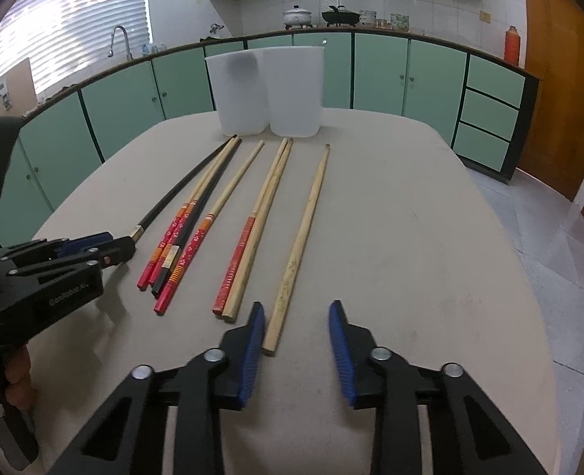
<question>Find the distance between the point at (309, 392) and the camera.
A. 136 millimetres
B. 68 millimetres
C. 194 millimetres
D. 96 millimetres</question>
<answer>D</answer>
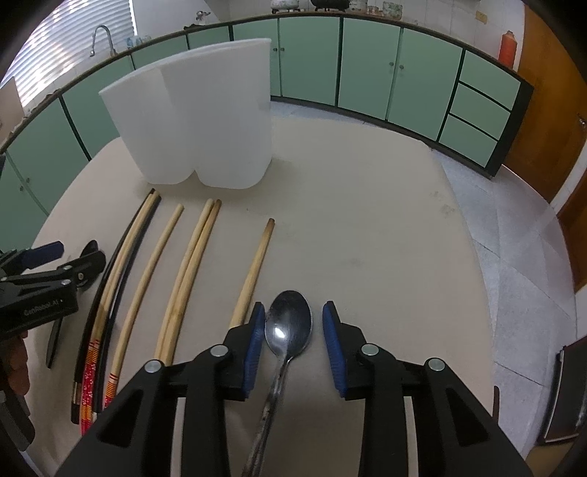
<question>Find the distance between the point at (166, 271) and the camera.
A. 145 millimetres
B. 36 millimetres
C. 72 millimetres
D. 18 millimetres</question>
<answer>A</answer>
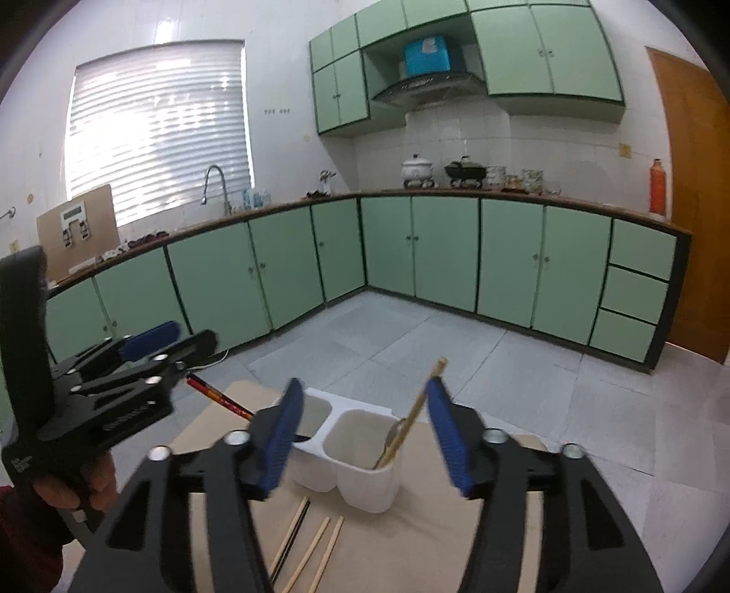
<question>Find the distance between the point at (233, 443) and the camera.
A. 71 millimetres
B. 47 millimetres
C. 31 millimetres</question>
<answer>A</answer>
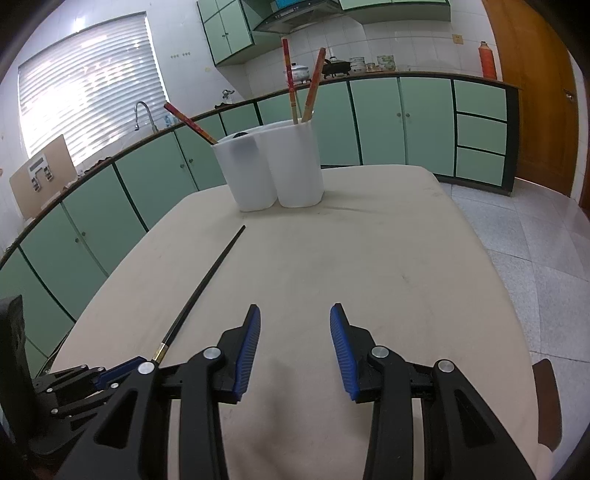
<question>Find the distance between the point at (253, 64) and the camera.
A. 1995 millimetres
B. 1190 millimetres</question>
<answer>A</answer>
